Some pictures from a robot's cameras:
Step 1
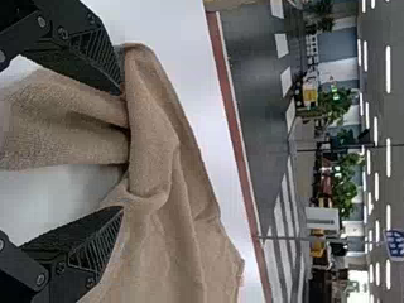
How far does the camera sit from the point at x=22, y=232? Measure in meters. ~0.228 meters.
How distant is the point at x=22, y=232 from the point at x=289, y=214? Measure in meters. ~6.327 meters.
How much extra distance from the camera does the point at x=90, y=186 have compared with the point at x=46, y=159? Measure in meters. ~0.061 meters.
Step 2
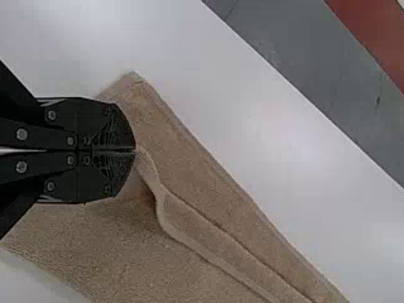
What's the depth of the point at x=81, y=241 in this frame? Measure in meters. ~0.255 meters.
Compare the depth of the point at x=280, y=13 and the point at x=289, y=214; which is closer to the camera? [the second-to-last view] The point at x=289, y=214.
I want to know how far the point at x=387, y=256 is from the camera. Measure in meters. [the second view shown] ~0.438 meters.
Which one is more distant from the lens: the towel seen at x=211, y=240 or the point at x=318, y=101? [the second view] The point at x=318, y=101.
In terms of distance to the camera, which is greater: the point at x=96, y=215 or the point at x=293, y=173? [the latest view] The point at x=293, y=173.
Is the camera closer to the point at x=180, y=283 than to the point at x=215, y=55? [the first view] Yes.
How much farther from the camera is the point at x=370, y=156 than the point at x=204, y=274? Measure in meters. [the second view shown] ~1.427 meters.
